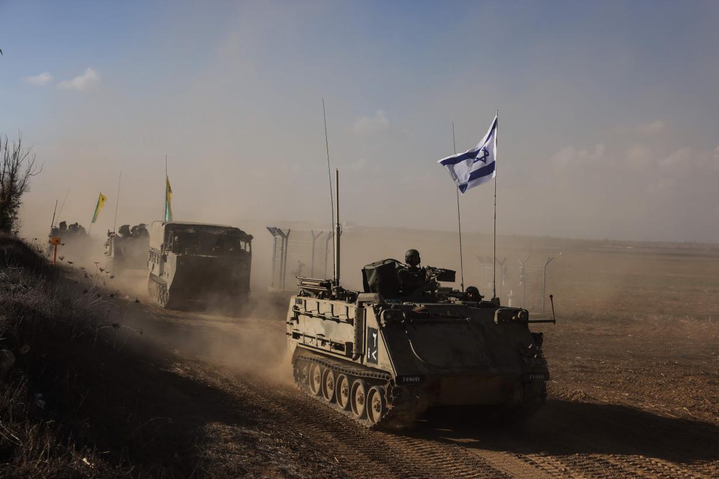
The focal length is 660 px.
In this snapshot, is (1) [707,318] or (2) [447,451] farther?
(1) [707,318]

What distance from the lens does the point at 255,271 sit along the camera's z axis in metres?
45.9

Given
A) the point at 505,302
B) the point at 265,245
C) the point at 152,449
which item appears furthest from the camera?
the point at 265,245

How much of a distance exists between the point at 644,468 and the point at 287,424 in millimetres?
4654

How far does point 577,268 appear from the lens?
57.6 meters

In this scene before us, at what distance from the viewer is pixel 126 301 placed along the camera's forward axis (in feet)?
70.3

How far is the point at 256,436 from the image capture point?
8025 millimetres

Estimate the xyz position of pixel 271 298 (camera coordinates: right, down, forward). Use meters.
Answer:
(-3.54, 2.36, 26.41)

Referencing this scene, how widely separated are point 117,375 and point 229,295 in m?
13.2

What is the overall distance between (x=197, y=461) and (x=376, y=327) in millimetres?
3650

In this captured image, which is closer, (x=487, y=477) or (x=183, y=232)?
(x=487, y=477)

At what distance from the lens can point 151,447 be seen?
21.7ft

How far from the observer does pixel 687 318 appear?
1014 inches

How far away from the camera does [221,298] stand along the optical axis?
73.4 feet

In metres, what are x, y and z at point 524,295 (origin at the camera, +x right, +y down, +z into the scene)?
(5.67, 1.93, 22.66)

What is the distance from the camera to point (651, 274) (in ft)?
171

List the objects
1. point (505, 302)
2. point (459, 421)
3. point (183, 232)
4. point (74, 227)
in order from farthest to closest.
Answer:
1. point (74, 227)
2. point (505, 302)
3. point (183, 232)
4. point (459, 421)

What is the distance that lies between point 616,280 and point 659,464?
40.7m

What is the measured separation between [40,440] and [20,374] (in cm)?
188

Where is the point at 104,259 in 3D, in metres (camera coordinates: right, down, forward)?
(-14.05, 1.12, 36.25)

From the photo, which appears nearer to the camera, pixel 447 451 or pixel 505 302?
pixel 447 451

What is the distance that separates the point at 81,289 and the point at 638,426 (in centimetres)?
1355

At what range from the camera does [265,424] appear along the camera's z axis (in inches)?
349
